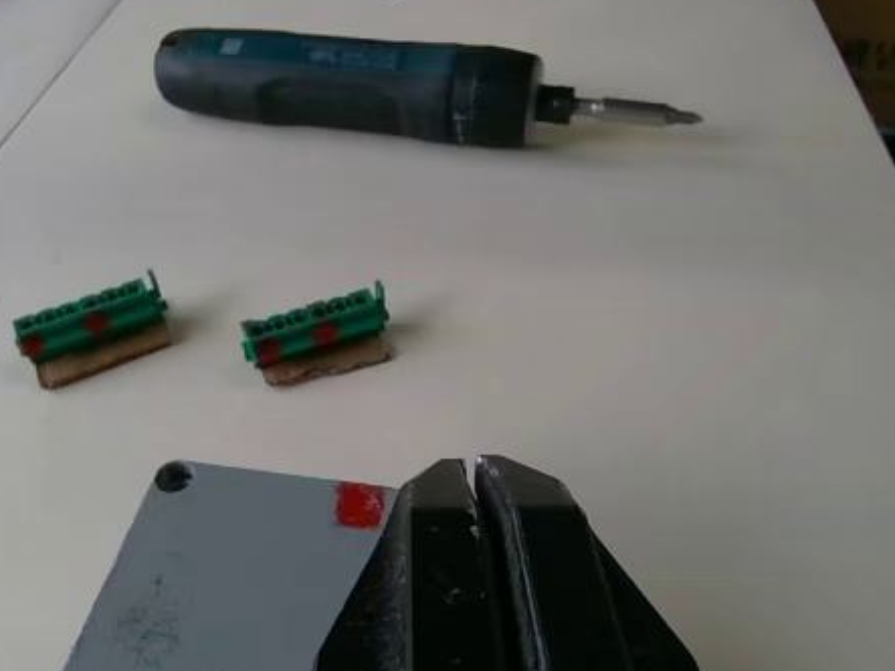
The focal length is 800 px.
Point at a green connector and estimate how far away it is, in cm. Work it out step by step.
Position in the image: (291, 334)
Endpoints: (243, 347), (385, 305)
Apparent size = √((385 - 243)² + (347 - 305)²) = 148 px
Actual size ≈ 4.6 cm
Depth = focal length · actual size / apparent size = 800 · 4.6 / 148 = 24.9 cm
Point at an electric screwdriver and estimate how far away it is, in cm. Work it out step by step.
Position in the image: (425, 91)
Endpoints: (157, 73), (679, 110)
Apparent size = √((679 - 157)² + (110 - 73)²) = 523 px
Actual size ≈ 22.0 cm
Depth = focal length · actual size / apparent size = 800 · 22.0 / 523 = 33.7 cm
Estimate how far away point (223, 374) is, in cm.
25.0
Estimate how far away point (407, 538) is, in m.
0.07
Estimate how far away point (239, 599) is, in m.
0.14
